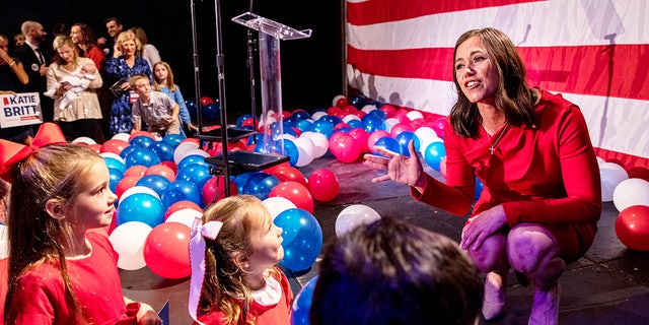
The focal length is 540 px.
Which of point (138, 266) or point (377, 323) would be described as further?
point (138, 266)

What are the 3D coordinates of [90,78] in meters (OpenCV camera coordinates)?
(-2.21, -0.79, 5.10)

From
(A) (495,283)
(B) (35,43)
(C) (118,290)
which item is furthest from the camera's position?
(B) (35,43)

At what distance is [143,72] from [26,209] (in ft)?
14.2

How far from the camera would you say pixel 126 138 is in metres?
4.90

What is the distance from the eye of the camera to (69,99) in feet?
16.7

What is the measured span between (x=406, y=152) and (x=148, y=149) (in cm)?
204

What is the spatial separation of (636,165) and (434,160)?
135 cm

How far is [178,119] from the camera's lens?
5.37 metres

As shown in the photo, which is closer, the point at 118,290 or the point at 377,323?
the point at 377,323

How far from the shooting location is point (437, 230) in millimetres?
2969

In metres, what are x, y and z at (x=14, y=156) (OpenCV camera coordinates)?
(-0.74, -0.01, 1.29)

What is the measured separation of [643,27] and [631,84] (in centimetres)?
35

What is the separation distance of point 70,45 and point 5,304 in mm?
4239

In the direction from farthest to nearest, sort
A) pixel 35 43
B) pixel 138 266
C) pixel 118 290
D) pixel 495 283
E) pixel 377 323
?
pixel 35 43
pixel 138 266
pixel 495 283
pixel 118 290
pixel 377 323

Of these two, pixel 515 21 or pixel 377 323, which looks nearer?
pixel 377 323

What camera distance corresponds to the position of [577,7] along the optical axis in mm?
3652

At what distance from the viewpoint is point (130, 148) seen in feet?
13.7

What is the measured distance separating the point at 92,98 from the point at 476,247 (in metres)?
4.51

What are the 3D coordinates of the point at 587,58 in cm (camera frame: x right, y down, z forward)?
(177, -70, 364)

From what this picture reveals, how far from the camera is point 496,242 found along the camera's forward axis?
1773mm

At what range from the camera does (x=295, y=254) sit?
7.77 feet

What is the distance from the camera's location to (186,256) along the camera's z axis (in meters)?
2.35
